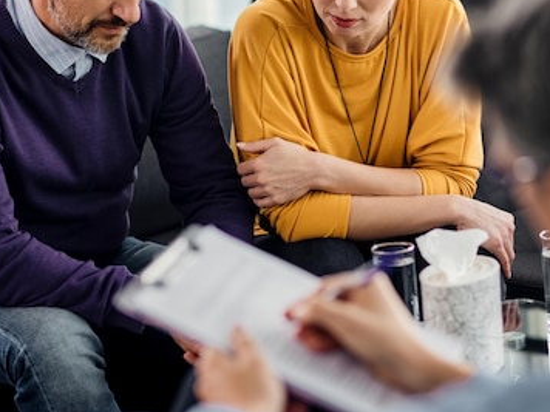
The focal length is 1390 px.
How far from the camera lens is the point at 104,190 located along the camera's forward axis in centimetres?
242

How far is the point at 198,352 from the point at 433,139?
0.64 m

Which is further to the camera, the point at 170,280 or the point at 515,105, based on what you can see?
the point at 170,280

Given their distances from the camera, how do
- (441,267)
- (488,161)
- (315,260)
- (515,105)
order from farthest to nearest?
(488,161), (315,260), (441,267), (515,105)

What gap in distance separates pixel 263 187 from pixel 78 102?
1.13 feet

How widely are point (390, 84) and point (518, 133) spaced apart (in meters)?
1.48

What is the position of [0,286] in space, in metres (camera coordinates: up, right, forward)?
(-0.13, -0.43, 2.18)

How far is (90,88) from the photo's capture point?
2346mm

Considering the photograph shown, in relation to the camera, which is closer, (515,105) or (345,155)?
(515,105)

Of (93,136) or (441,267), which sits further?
(93,136)

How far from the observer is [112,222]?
244cm

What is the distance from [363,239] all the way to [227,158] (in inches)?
11.3

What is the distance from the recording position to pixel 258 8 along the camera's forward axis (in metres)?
2.49

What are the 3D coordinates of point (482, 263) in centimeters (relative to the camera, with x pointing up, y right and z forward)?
(-8, 29, 193)

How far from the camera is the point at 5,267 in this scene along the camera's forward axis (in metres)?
2.17

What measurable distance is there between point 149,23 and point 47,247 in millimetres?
457

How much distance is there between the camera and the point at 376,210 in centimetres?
236

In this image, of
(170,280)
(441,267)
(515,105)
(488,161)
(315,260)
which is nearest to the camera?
(515,105)

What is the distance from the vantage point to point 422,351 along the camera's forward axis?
4.09 feet

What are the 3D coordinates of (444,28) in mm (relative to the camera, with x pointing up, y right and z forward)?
(322, 307, 2515)

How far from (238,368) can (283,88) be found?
4.17 ft

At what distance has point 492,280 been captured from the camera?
6.19 ft

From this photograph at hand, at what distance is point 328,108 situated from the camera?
2.49 meters
